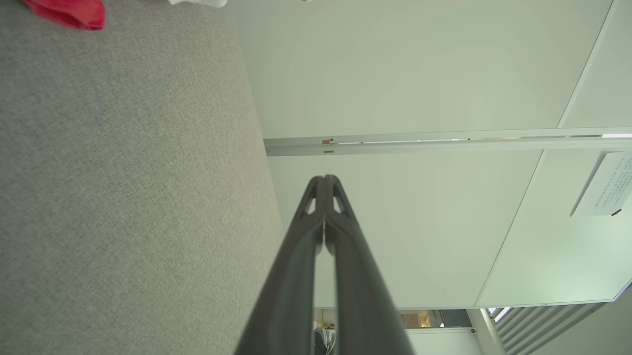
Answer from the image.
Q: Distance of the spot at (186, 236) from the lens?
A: Approx. 0.229 m
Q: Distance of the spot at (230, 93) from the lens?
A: Approx. 0.325 m
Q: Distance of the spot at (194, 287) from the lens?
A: Approx. 0.238 m
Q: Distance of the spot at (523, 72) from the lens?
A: Approx. 0.609 m
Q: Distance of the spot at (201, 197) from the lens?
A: Approx. 0.251 m
